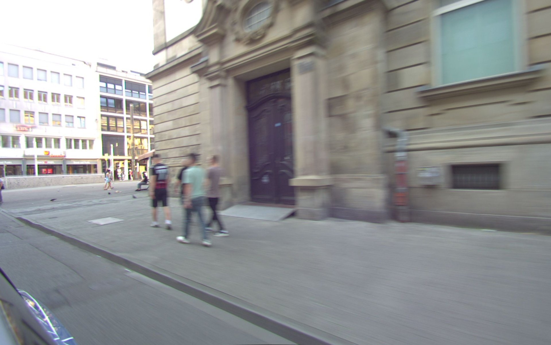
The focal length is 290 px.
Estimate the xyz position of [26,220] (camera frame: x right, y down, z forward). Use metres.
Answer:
(-8.51, 1.64, 9.94)

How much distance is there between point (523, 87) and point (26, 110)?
5555 centimetres

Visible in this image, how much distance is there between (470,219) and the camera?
5.52m

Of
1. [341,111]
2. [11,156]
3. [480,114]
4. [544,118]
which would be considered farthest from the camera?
[11,156]

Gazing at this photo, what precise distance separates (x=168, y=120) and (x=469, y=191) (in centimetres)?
1319

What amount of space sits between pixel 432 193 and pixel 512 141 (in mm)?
1593

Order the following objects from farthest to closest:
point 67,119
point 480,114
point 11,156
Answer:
point 67,119 → point 11,156 → point 480,114

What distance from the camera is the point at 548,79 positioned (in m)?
5.01

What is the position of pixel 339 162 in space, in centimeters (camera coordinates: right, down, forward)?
(164, -22, 691)

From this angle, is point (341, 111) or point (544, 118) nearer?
point (544, 118)

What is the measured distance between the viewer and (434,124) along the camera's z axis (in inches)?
244

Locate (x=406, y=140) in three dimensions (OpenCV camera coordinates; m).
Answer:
(2.94, -0.65, 6.21)

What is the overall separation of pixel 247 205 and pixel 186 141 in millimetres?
6329

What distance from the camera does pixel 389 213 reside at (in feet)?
20.7

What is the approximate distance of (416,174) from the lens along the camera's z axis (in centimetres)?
614

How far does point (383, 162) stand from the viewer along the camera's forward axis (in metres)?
6.41

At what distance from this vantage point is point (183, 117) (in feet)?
45.1

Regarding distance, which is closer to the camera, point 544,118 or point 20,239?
point 544,118

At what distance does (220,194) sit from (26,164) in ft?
166

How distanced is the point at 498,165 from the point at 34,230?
39.5ft

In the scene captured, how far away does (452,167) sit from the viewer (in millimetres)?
5875

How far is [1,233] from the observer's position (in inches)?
323
